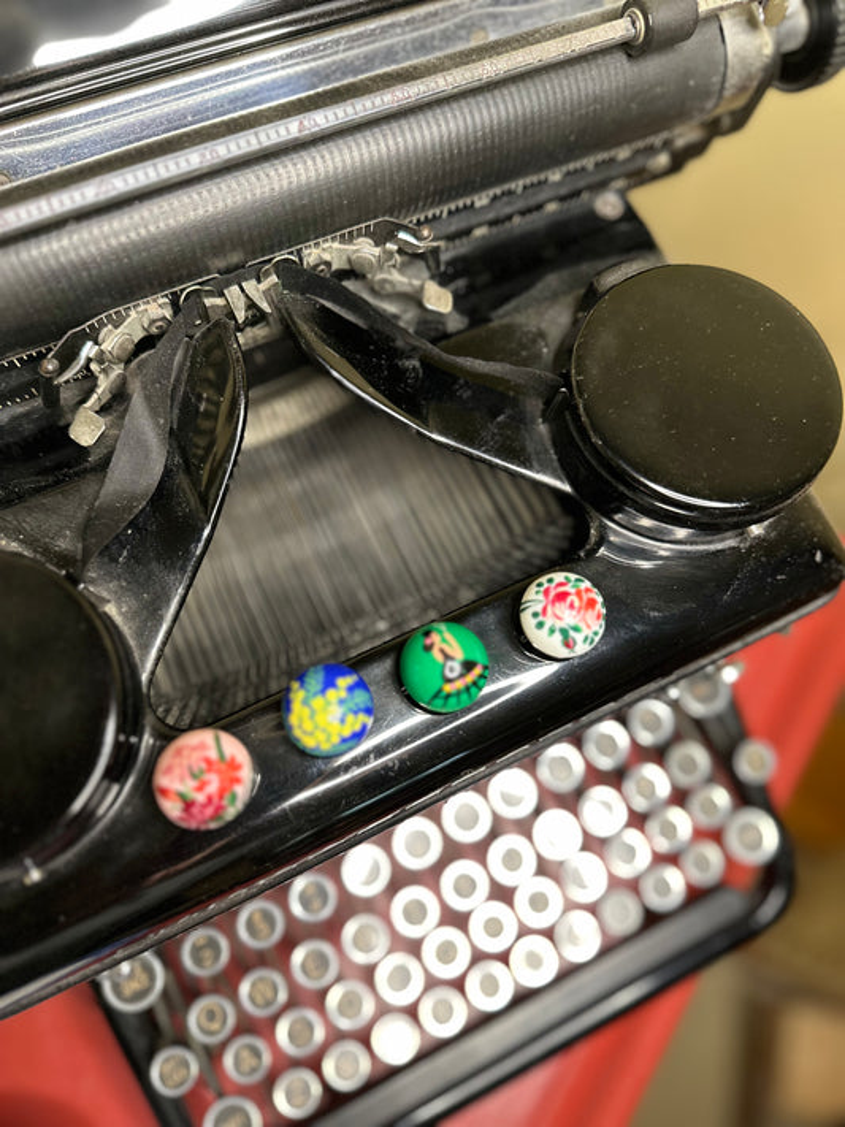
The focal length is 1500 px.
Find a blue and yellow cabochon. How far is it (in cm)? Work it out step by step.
Pixel: (327, 709)
Endpoints: (300, 747), (355, 672)
Size in pixels = √((355 - 300)² + (747 - 672)²) = 93 px
Physical size ≈ 1.9 cm
Depth = focal length · physical size / size in pixels = 1500 · 1.9 / 93 = 30.6 cm
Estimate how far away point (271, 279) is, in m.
0.34
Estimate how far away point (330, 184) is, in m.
0.33
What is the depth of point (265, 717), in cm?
31.6
